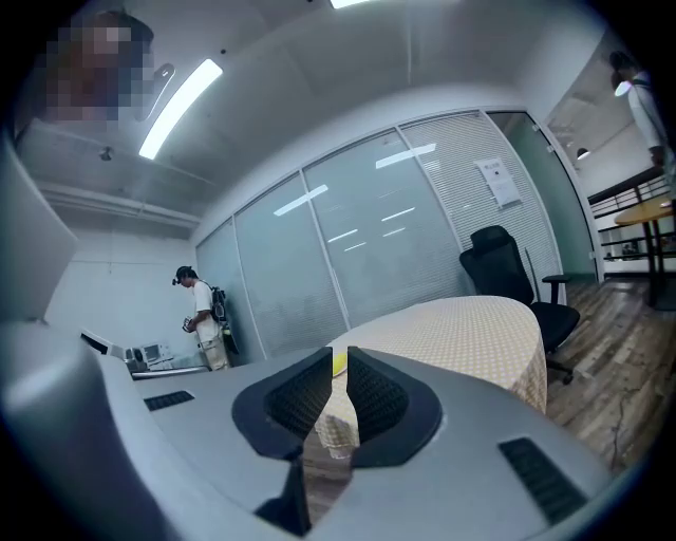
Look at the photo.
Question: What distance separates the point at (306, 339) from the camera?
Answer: Its depth is about 1.46 m.

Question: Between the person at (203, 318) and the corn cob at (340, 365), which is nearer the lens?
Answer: The corn cob is the nearer one.

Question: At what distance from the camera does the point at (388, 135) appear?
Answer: Somewhere near 1.25 m.

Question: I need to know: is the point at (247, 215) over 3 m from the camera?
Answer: No

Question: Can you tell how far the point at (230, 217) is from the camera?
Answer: Depth: 1.79 m.

